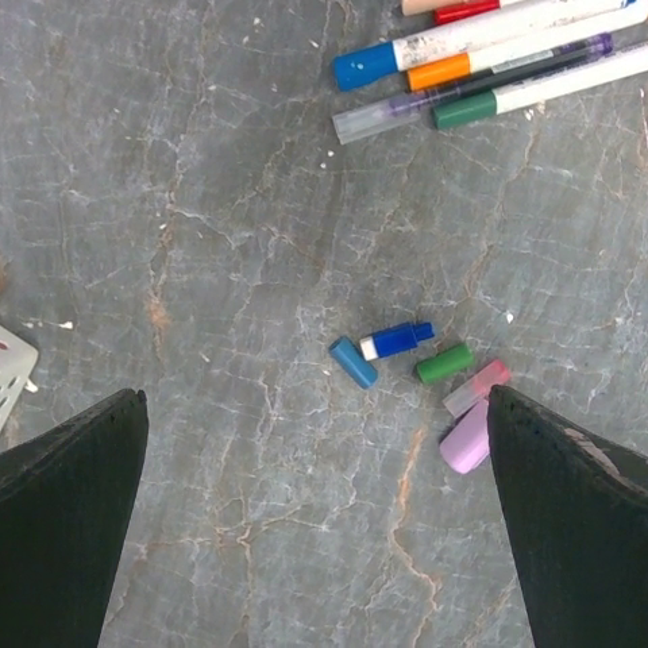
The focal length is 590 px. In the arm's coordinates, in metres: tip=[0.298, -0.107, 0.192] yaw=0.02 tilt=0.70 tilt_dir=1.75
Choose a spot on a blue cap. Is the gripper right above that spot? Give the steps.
Blue cap: at (362, 66)
Where the gripper would land: (359, 297)
Offset right in the image ≈ 0.002 m
Offset up in the image ≈ 0.117 m
Image right, in the arm's axes = (cos(yaw), sin(yaw)) = (cos(0.02), sin(0.02)) = (1.000, 0.020)
Image up, in the arm's axes = (-sin(yaw), cos(yaw)) = (-0.020, 1.000)
Move = offset right × image right + offset up × image up = 0.002 × (1.000, 0.020) + 0.117 × (-0.020, 1.000) = (0.000, 0.117) m
New position = tip + move = (0.298, -0.107) + (0.000, 0.117) = (0.298, 0.010) m
Distance to move = √(0.000² + 0.117²) = 0.117 m
Lined up (within 0.02 m)? 0.117 ≥ 0.02, so no
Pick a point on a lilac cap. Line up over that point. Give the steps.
Lilac cap: at (466, 442)
Where the gripper would land: (359, 297)
Offset right in the image ≈ 0.060 m
Offset up in the image ≈ -0.078 m
Image right, in the arm's axes = (cos(yaw), sin(yaw)) = (cos(0.02), sin(0.02)) = (1.000, 0.020)
Image up, in the arm's axes = (-sin(yaw), cos(yaw)) = (-0.020, 1.000)
Move = offset right × image right + offset up × image up = 0.060 × (1.000, 0.020) + (-0.078) × (-0.020, 1.000) = (0.062, -0.077) m
New position = tip + move = (0.298, -0.107) + (0.062, -0.077) = (0.360, -0.184) m
Distance to move = √(0.062² + (-0.077)²) = 0.099 m
Lined up before moving (within 0.02 m)? 0.099 ≥ 0.02, so no
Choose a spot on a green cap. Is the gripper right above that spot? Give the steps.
Green cap: at (470, 108)
Where the gripper would land: (359, 297)
Offset right in the image ≈ 0.056 m
Offset up in the image ≈ 0.098 m
Image right, in the arm's axes = (cos(yaw), sin(yaw)) = (cos(0.02), sin(0.02)) = (1.000, 0.020)
Image up, in the arm's axes = (-sin(yaw), cos(yaw)) = (-0.020, 1.000)
Move = offset right × image right + offset up × image up = 0.056 × (1.000, 0.020) + 0.098 × (-0.020, 1.000) = (0.054, 0.099) m
New position = tip + move = (0.298, -0.107) + (0.054, 0.099) = (0.352, -0.008) m
Distance to move = √(0.054² + 0.099²) = 0.113 m
Lined up (within 0.02 m)? 0.113 ≥ 0.02, so no
